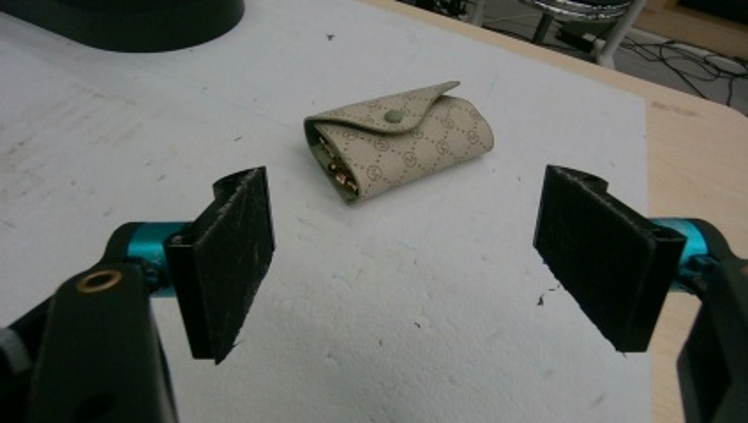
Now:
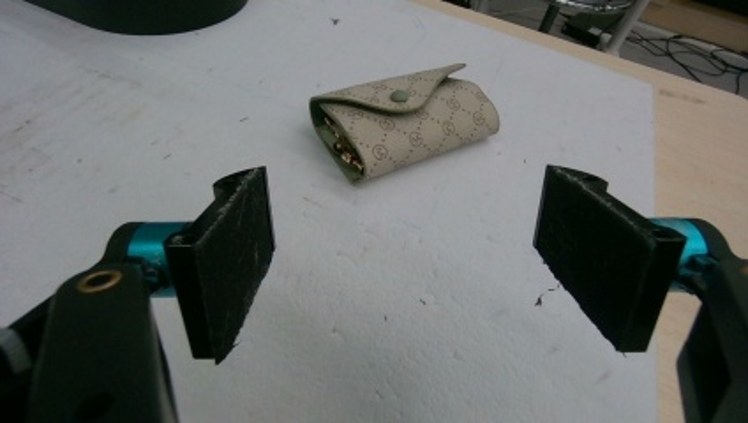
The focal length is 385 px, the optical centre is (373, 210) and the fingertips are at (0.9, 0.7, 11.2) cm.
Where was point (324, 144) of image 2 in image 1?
[319, 164]
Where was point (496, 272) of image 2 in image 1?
[491, 293]
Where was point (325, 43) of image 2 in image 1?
[320, 59]
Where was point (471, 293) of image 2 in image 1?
[466, 315]
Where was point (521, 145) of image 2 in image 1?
[515, 162]
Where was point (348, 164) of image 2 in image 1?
[343, 185]
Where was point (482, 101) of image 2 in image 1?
[476, 119]
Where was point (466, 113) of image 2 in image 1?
[460, 132]
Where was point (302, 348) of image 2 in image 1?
[296, 374]
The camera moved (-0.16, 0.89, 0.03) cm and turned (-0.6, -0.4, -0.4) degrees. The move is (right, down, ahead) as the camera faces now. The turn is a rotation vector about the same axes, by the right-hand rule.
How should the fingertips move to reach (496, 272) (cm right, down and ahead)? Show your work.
Match in image 1: (491, 293)
Lens distortion: small
Corrected for the turn = (491, 293) rotated by (0.6, 0.4, 0.4) degrees = (493, 290)
Shift in y = 290 − 272 = 18 px
Pixels from centre = 290 − 210 = 80 px
Depth = (focal length × move down − pixels from centre × move ahead) / shift = (385 × 0.89 − 80 × 0.03) / 18 = (342.65 − 2.4) / 18 = 340.25 / 18 = 18.9 cm
Right of the camera = (x − centre x) × depth / focal length = (496 − 373) × 18.9 / 385 = 6.0 cm
Down from the camera = (y − centre y) × depth / focal length = (272 − 210) × 18.9 / 385 = 3.0 cm
Offset = (right, down, depth) − fingertips = (6.0, 3.0, 18.9) − (0.9, 0.7, 11.2) = (5.1, 2.3, 7.7) cm
Would closing now pinch that exact spot? no
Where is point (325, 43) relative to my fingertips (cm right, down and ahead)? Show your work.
Match in image 1: (320, 59)
Lens distortion: small
Corrected for the turn = (320, 59) rotated by (0.6, 0.4, 0.4) degrees = (324, 54)
Shift in y = 54 − 43 = 11 px
Pixels from centre = 54 − 210 = -156 px
Depth = (focal length × move down − pixels from centre × move ahead) / shift = (385 × 0.89 − (-156) × 0.03) / 11 = (342.65 − (-4.68)) / 11 = 347.33 / 11 = 31.6 cm
Right of the camera ≈ -4.0 cm
Down from the camera ≈ -13.9 cm
Offset = (right, down, depth) − fingertips = (-4.0, -13.9, 31.6) − (0.9, 0.7, 11.2) = (-4.9, -14.6, 20.4) cm
Would closing now pinch that exact spot? no
